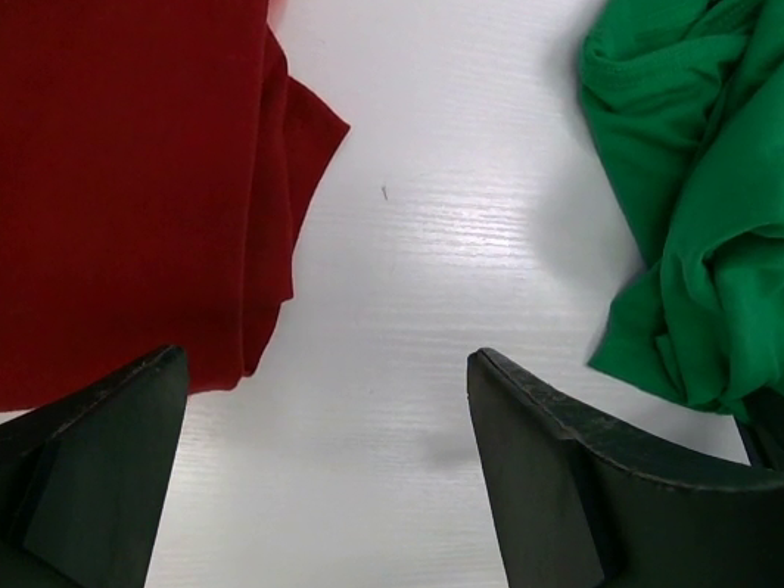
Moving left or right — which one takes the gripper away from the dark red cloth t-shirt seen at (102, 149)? right
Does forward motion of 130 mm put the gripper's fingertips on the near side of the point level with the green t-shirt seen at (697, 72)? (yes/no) Yes.
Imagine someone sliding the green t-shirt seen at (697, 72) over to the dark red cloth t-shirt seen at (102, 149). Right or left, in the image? left
